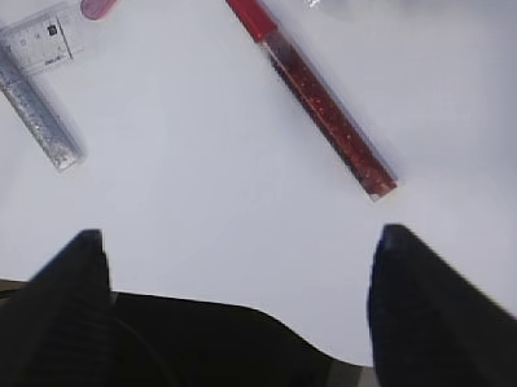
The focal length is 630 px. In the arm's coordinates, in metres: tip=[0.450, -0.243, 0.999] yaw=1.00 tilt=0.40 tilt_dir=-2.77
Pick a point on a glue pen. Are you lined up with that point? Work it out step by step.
Glue pen: at (306, 88)
Where the gripper would land: (364, 84)
Error right in the image ≈ -0.026 m
Error up in the image ≈ -0.001 m
Image right, in the arm's axes = (cos(yaw), sin(yaw)) = (cos(1.00), sin(1.00)) = (0.540, 0.841)
Image up, in the arm's axes = (-sin(yaw), cos(yaw)) = (-0.841, 0.540)
Move = error right × image right + error up × image up = -0.026 × (0.540, 0.841) + (-0.001) × (-0.841, 0.540) = (-0.013, -0.022) m
Goal = tip + move = (0.450, -0.243) + (-0.013, -0.022) = (0.437, -0.265) m
Length of the move = √((-0.013)² + (-0.022)²) = 0.026 m
Lined up (within 0.02 m)? 0.026 ≥ 0.02, so no
